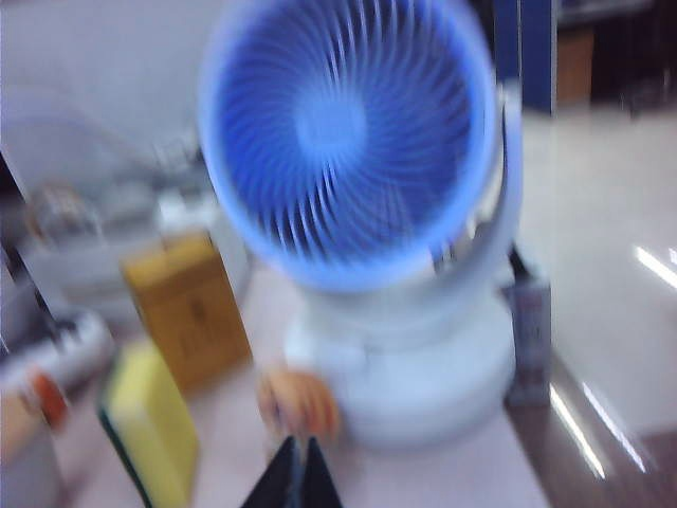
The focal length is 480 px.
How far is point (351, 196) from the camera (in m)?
0.322
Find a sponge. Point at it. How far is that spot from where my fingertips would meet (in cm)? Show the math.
Where the fingertips would meet: at (299, 439), depth ~ 9.6 cm
Sponge: at (153, 423), depth ~ 34.1 cm
Forward = object depth - fingertip depth = 34.1 - 9.6 = 24.5 cm
Right of the fingertips ~ -12.6 cm
Down from the fingertips ~ 8.4 cm
Total distance = sqrt(forward**2 + right**2 + down**2) = sqrt(24.5**2 + (-12.6)**2 + 8.4**2) = 28.8 cm
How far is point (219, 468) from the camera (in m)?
0.399
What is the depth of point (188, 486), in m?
0.377
